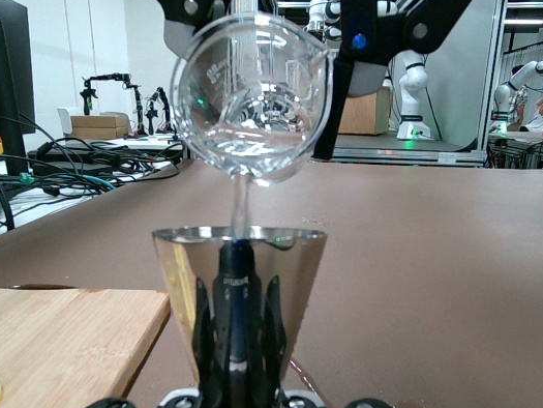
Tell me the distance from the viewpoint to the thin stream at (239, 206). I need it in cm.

It's 69.5 cm away.

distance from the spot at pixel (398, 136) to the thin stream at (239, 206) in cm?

196.5 cm

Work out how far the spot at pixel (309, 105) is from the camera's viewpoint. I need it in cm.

The spot at pixel (309, 105) sits about 18.1 cm away.

